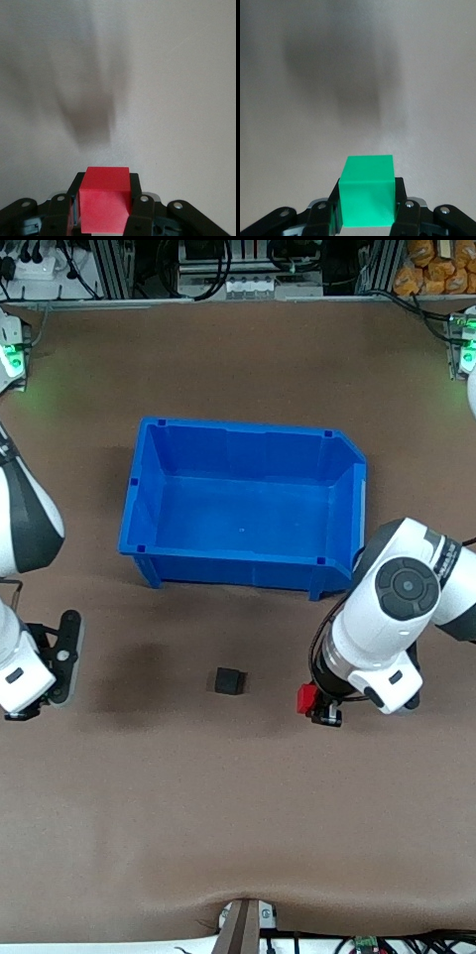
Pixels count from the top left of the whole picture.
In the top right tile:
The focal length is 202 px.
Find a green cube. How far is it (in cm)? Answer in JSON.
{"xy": [368, 190], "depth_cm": 12.5}
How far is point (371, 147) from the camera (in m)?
0.266
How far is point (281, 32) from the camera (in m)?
0.248
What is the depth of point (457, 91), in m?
0.261
